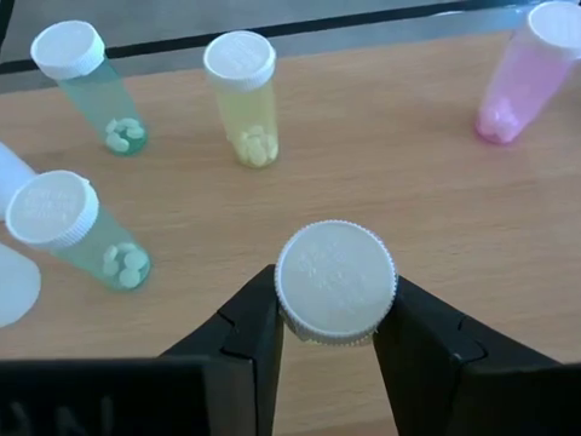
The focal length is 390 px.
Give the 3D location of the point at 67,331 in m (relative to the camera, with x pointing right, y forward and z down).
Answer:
(-0.095, 0.165, 0.048)

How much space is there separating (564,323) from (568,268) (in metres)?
0.025

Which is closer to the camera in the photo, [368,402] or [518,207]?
[368,402]

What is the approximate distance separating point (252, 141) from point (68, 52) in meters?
0.081

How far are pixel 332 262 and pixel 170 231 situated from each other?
0.377 ft

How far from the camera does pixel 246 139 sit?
0.180 meters

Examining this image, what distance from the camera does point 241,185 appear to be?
0.633 ft

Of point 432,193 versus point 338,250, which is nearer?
point 338,250

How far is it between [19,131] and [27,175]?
42mm

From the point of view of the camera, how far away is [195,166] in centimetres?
19.9

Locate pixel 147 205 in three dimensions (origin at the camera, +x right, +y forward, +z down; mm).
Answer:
(-70, 190, -6)

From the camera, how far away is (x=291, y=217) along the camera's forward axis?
0.184 m

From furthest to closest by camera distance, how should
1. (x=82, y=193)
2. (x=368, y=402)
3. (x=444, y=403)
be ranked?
(x=368, y=402)
(x=82, y=193)
(x=444, y=403)

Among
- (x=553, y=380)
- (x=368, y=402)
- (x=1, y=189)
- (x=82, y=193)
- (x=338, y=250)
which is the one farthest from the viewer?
(x=1, y=189)

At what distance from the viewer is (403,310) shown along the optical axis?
78 mm

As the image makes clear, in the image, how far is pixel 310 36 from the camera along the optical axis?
1.659m

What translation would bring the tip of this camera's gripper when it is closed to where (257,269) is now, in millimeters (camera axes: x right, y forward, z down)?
(-25, 64, 3)

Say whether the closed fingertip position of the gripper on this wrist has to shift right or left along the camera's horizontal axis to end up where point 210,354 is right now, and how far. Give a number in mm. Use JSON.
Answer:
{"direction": "left", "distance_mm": 23}

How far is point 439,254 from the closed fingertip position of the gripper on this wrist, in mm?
85

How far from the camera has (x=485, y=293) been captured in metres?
0.164

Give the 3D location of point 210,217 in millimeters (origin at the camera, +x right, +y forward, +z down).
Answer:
(-38, 186, 0)

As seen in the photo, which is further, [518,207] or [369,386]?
[518,207]

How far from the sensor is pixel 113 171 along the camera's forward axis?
20.0 centimetres

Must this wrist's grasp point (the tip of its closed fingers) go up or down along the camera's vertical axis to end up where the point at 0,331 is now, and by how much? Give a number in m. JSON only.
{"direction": "down", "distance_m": 0.029}

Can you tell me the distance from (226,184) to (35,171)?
0.103 metres

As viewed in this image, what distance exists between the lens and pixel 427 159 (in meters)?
0.195

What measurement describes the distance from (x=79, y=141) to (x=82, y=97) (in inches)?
1.94
